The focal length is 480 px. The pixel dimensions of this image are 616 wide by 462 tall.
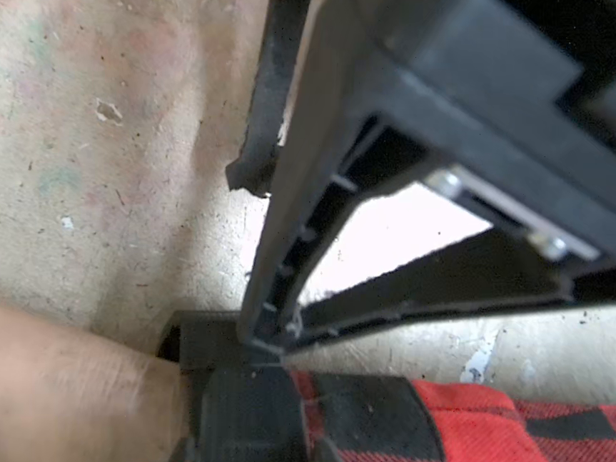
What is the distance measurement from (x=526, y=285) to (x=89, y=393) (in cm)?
10.1

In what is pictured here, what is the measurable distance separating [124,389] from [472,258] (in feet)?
0.290

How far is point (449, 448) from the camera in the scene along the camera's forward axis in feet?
0.419

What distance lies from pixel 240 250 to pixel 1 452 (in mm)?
89

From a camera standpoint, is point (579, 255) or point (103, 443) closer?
point (579, 255)

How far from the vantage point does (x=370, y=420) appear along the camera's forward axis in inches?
5.04

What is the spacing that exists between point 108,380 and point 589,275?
0.352 ft

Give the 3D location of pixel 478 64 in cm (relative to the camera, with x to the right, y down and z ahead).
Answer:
(1.7, -1.6, 5.0)

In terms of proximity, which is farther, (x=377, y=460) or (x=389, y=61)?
(x=377, y=460)

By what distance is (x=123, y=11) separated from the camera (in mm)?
158

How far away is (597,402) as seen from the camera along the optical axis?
0.214m

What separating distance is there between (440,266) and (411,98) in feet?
0.174

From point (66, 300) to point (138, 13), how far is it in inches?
3.82

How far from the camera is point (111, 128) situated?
160mm

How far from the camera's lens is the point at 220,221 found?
0.560 feet

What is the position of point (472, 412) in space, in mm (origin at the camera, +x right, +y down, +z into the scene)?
(43, 45, 139)

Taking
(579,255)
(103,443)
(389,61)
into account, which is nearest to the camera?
(389,61)

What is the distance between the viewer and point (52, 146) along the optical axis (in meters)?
0.155

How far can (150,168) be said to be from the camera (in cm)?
16.3

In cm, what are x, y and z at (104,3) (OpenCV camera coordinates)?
(-7.1, -7.4, 15.6)

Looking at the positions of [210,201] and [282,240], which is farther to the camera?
[210,201]

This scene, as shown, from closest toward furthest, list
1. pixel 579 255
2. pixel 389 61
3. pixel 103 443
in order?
pixel 389 61
pixel 579 255
pixel 103 443

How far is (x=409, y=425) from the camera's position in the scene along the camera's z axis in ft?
0.427
